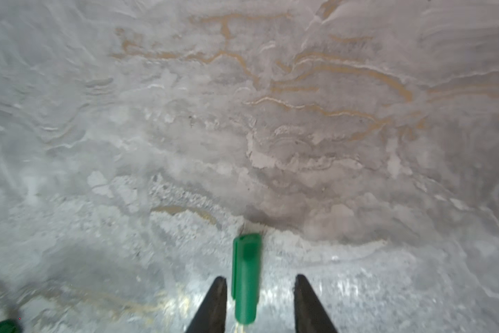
Q: Could you estimate how far the green cap is from the fingertips of the gripper, in meters? Format: JSON
A: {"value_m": 0.019}
